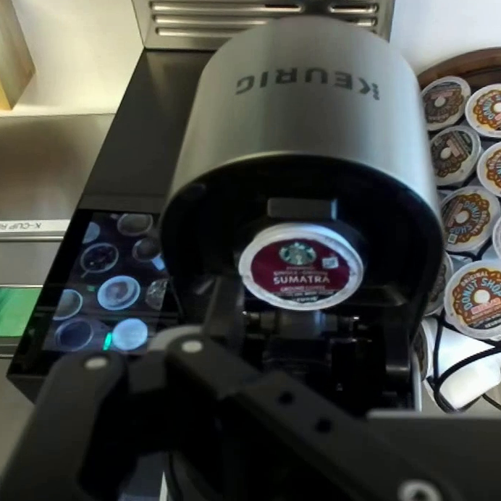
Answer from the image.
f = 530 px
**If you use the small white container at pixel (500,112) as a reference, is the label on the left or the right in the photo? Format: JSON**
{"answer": "left"}

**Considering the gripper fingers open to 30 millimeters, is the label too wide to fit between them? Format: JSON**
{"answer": true}

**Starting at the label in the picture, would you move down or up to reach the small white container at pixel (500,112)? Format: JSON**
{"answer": "up"}

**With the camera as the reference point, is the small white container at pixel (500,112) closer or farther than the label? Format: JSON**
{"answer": "farther"}

